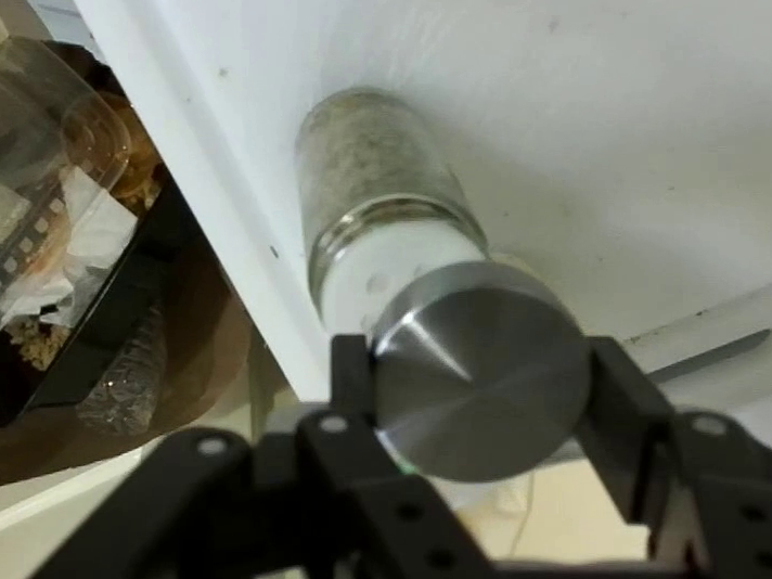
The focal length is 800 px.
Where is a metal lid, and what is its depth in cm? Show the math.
Position in the image: (479, 346)
Edges: (477, 261), (487, 480)
Apparent size = √((487 − 477)² + (480 − 261)²) = 219 px
True size ≈ 4.3 cm
Depth = focal length × true size ÷ apparent size = 800 × 4.3 ÷ 219 = 15.7 cm
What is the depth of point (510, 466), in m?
0.155
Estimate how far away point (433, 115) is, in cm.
24.7
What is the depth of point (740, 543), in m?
0.091
